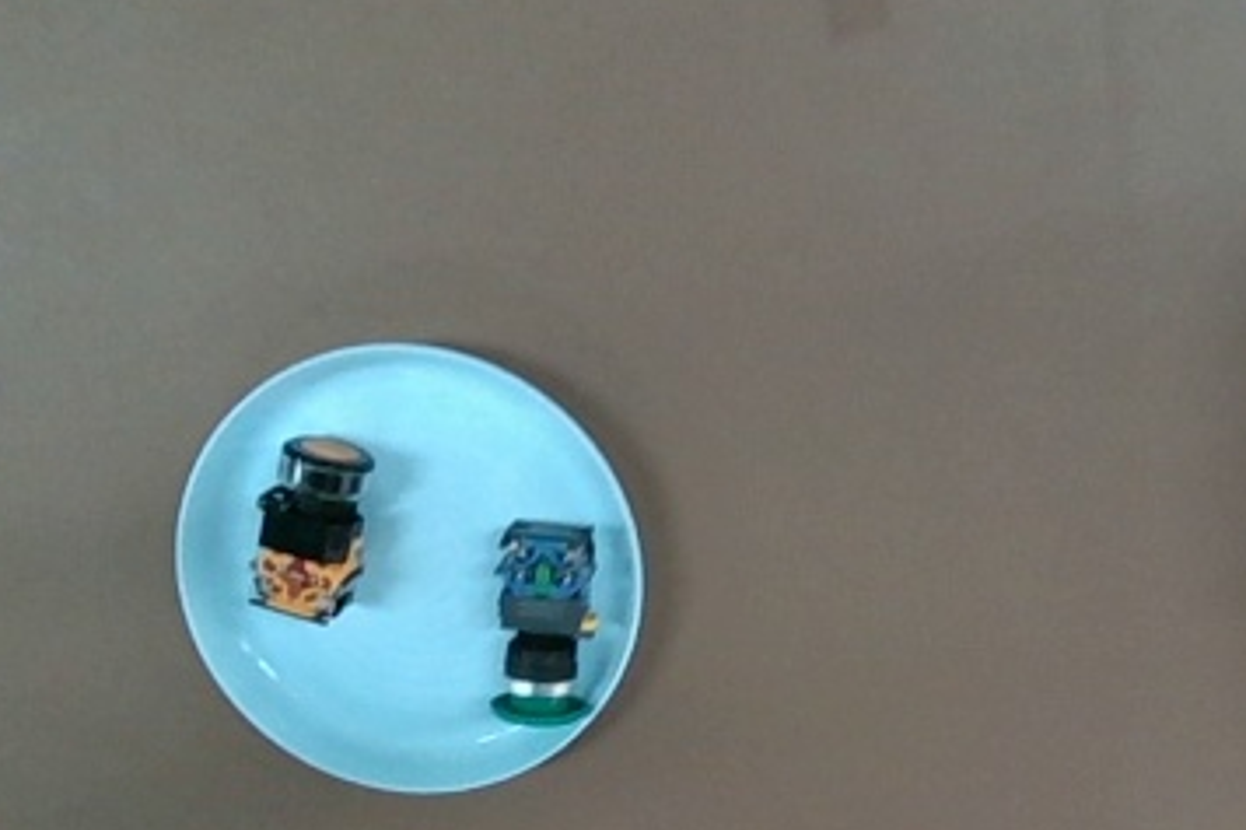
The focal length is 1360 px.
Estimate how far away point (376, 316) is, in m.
0.528
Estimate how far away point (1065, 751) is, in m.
0.580
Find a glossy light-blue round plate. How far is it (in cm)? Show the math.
Position in the image: (376, 695)
Opposite edges: (176, 567), (642, 567)
Size in pixels = 642 - 176 = 466 px
Real size ~ 18.6 cm
Distance from the camera = focal length * real size / size in pixels = 1360 * 18.6 / 466 = 54.3 cm
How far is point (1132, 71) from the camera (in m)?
0.506
